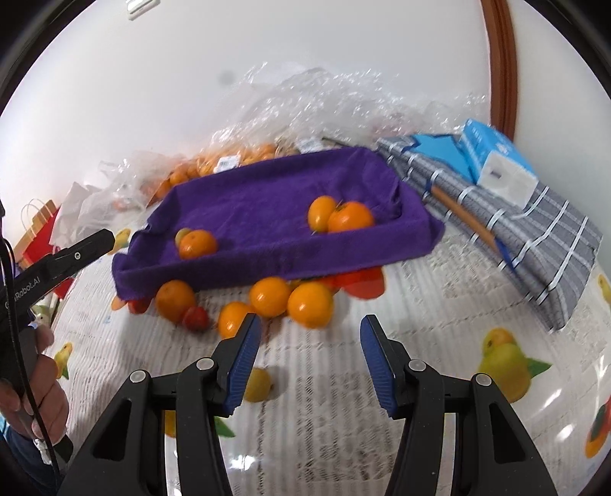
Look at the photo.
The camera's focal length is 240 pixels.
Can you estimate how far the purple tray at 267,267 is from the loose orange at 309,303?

5.7 centimetres

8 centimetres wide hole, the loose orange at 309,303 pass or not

yes

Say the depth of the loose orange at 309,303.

16.0 centimetres

